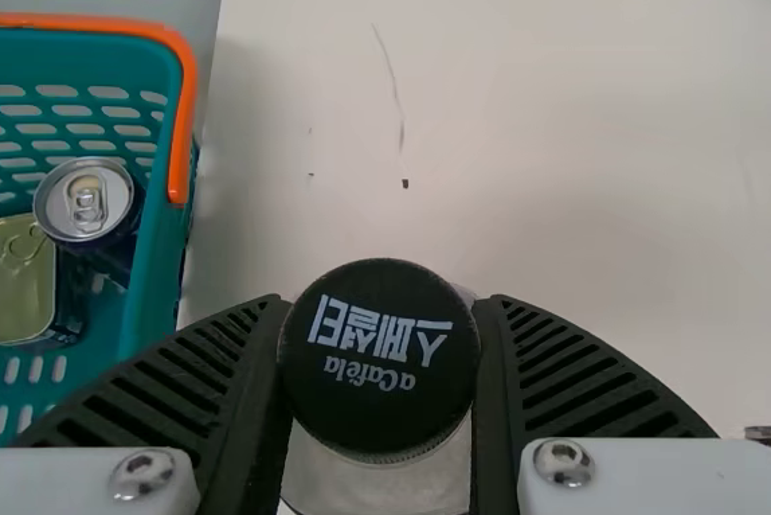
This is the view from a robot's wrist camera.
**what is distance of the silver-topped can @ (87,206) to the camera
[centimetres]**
30

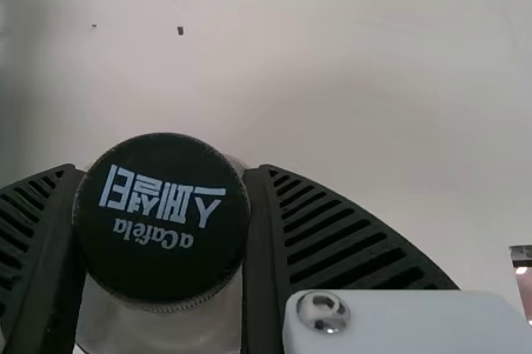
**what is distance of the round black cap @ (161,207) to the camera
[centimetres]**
10

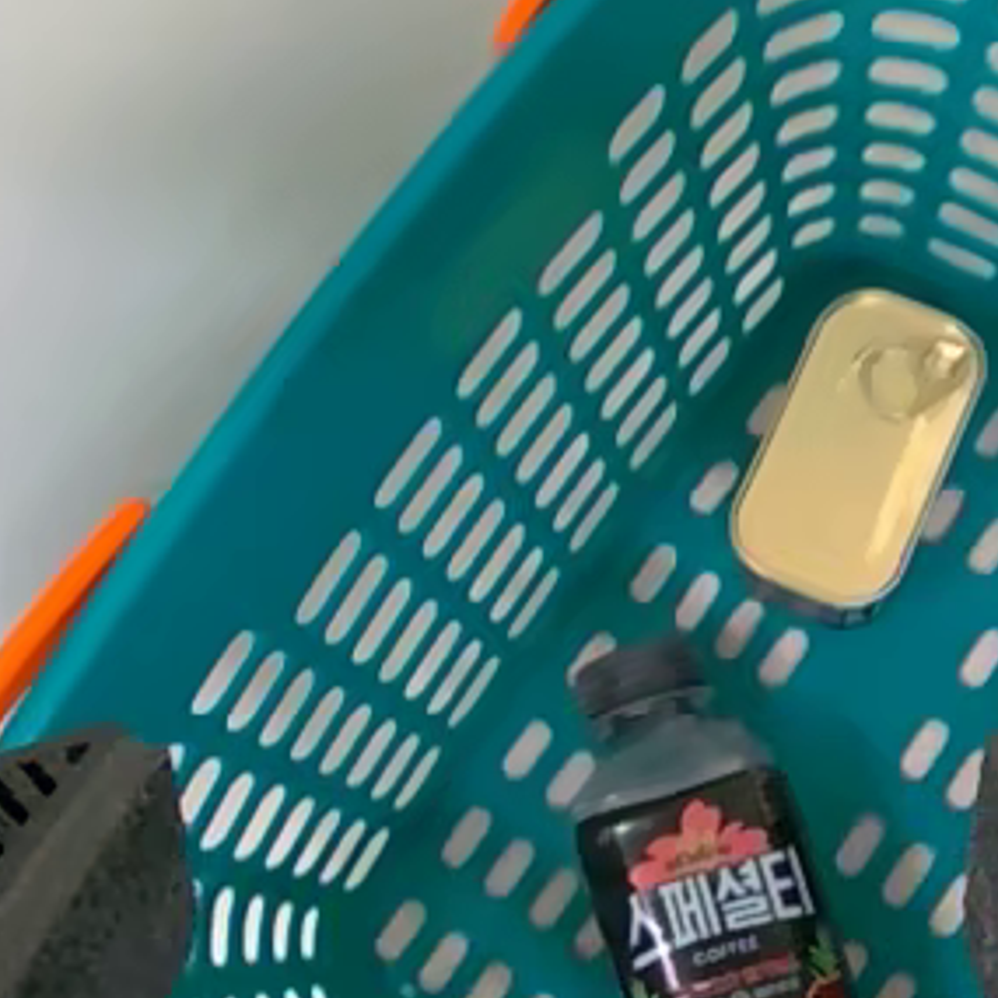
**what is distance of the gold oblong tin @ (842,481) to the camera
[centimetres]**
43

